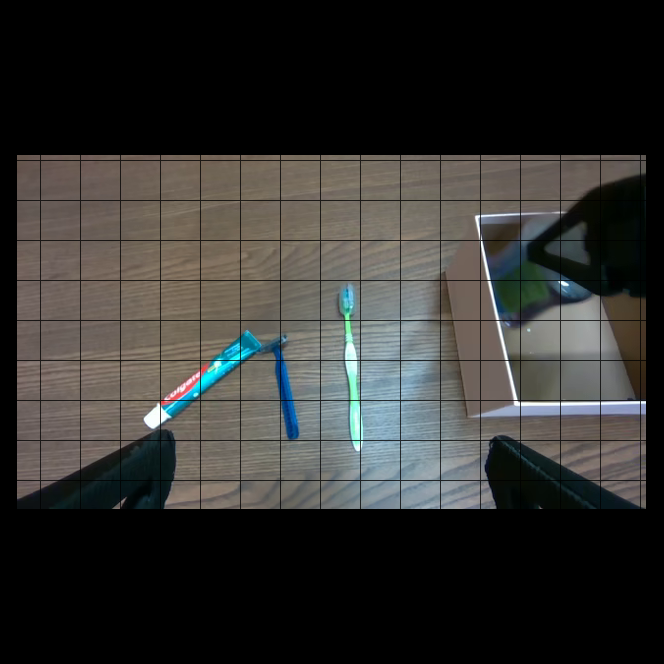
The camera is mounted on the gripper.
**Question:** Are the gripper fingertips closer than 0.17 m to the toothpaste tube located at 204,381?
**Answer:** No.

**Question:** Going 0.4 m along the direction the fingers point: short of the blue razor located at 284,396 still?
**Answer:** No.

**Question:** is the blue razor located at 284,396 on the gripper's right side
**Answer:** No.

